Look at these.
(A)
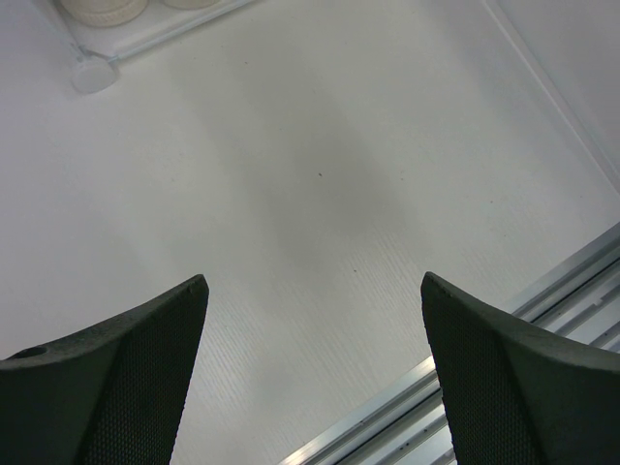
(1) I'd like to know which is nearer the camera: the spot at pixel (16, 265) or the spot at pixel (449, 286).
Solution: spot at pixel (449, 286)
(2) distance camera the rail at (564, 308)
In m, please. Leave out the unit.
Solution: 0.375
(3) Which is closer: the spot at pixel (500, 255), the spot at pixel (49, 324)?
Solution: spot at pixel (49, 324)
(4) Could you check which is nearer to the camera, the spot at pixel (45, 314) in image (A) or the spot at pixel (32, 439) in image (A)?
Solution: spot at pixel (32, 439) in image (A)
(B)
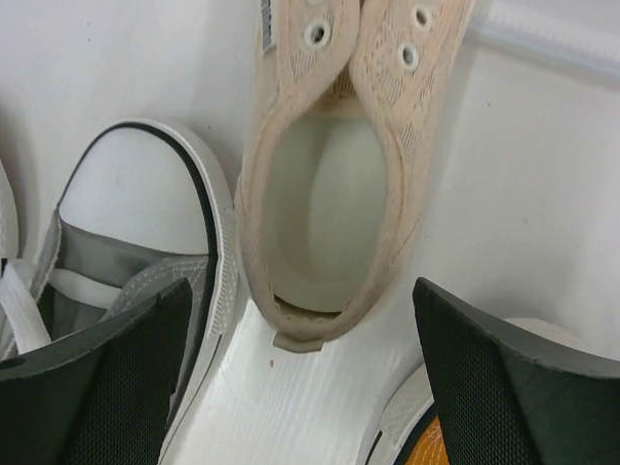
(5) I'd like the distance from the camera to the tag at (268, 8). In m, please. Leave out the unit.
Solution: 0.133
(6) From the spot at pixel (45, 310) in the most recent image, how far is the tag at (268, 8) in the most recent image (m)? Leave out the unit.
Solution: 0.138
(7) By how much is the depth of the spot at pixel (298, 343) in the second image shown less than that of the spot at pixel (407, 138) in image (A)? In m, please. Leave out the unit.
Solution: 0.255
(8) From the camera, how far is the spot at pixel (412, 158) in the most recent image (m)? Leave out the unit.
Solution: 0.123
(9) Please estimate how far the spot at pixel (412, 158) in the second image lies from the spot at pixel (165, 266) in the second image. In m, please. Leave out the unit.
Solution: 0.107
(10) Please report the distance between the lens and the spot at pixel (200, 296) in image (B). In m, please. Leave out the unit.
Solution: 0.177
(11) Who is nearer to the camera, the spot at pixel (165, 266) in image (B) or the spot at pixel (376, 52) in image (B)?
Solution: spot at pixel (376, 52) in image (B)
